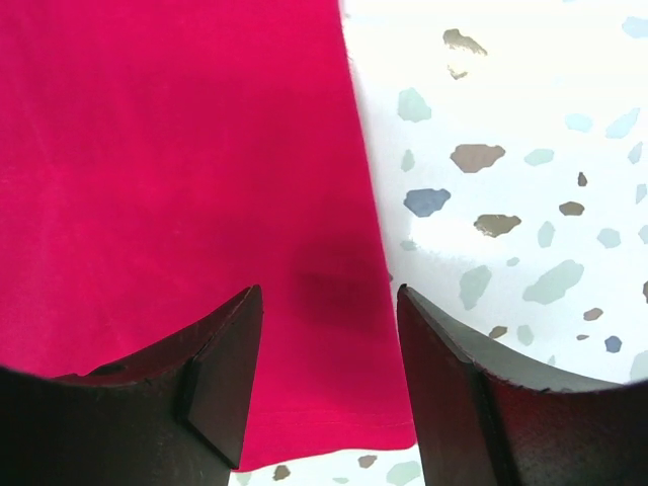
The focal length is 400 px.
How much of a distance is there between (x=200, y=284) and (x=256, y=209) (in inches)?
1.73

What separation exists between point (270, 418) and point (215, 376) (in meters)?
0.126

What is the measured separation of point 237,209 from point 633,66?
0.530 ft

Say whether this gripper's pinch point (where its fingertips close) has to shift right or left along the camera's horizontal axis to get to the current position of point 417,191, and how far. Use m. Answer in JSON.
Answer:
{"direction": "right", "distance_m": 0.037}

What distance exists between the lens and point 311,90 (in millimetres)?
152

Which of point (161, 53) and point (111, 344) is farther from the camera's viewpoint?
point (111, 344)

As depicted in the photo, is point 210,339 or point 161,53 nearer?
point 210,339

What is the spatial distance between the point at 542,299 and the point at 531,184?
54mm

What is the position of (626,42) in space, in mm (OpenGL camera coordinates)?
(108, 76, -144)

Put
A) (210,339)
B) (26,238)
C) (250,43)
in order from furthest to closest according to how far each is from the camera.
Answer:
1. (26,238)
2. (250,43)
3. (210,339)

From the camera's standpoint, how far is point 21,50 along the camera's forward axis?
15.0 centimetres

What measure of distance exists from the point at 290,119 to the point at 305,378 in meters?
0.120

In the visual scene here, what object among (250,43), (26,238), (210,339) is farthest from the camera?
(26,238)

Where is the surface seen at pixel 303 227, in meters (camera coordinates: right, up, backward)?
(-0.012, 0.009, -0.169)

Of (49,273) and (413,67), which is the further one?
(49,273)

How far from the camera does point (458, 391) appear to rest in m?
0.080

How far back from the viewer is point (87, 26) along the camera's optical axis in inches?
5.75

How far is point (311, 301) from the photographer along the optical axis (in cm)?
18.1

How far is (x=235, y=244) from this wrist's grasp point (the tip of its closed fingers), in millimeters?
50

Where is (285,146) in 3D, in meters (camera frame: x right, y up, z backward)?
(-0.019, 0.041, -0.159)

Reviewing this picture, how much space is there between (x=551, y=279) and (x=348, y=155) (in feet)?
0.348

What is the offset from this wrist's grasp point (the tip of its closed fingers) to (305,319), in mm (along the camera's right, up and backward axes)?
(-11, -14, -35)

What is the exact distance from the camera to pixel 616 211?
16.5cm

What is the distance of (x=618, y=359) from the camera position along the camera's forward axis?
0.623 ft

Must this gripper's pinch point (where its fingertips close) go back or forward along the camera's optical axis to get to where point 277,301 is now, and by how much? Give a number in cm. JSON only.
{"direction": "forward", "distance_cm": 3.2}

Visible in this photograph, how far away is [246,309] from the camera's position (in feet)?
0.401

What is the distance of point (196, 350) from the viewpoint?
3.40 inches
